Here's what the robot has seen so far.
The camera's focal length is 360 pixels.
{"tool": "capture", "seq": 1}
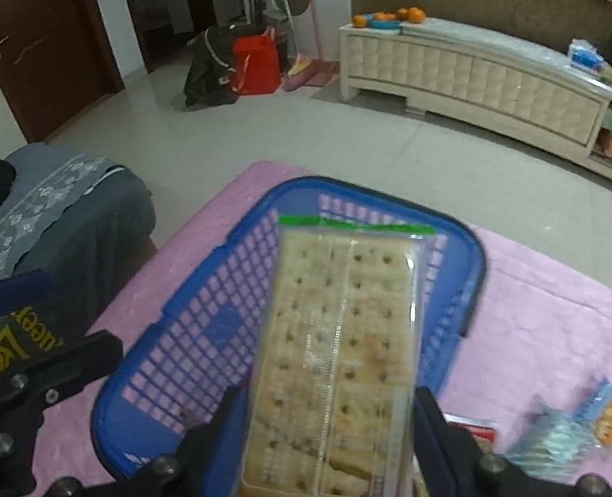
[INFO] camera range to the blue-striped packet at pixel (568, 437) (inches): 8.1
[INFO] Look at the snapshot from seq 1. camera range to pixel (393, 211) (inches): 10.7
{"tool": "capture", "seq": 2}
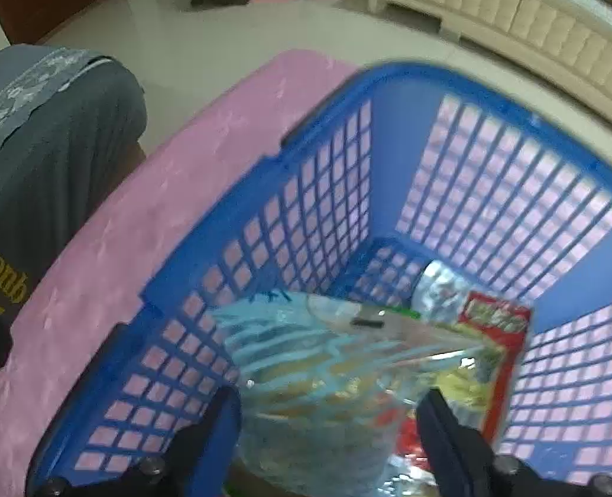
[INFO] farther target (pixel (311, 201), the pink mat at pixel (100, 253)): pink mat at pixel (100, 253)
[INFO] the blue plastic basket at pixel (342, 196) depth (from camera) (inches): 7.1
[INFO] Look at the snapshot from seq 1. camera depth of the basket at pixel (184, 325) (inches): 9.4
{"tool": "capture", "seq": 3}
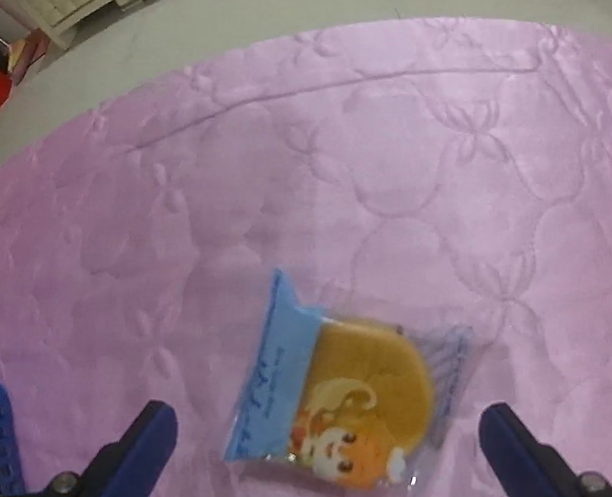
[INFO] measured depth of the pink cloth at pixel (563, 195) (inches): 5.0
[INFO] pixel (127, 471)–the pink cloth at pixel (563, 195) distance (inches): 7.2
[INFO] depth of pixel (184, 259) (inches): 6.0
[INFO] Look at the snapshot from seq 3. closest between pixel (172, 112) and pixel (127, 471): pixel (127, 471)
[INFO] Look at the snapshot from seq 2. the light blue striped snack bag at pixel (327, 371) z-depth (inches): 4.0
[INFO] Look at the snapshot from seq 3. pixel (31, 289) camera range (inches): 6.8
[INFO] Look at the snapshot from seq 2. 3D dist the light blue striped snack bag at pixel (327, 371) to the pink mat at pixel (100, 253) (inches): 9.1
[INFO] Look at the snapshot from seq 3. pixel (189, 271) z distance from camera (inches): 5.9
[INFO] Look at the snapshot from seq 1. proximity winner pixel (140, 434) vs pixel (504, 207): pixel (140, 434)
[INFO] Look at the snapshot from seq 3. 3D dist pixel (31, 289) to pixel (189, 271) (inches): 4.7
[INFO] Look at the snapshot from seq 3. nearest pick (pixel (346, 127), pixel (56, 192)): pixel (346, 127)
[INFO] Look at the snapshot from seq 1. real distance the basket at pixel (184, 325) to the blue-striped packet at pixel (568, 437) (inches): 12.4
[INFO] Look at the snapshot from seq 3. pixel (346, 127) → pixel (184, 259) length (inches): 3.6
